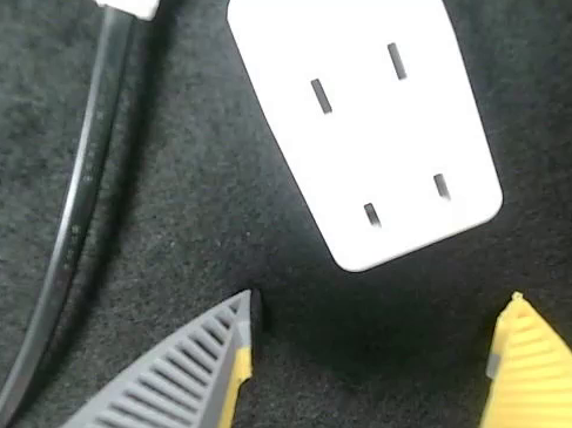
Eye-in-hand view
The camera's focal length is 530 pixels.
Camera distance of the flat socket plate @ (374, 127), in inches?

approx. 3.3 inches

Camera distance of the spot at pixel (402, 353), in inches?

approx. 4.8 inches

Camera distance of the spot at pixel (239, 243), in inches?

approx. 4.4 inches

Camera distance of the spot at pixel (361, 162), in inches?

approx. 3.3 inches

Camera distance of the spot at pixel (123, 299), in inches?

approx. 4.5 inches

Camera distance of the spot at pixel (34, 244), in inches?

approx. 4.4 inches

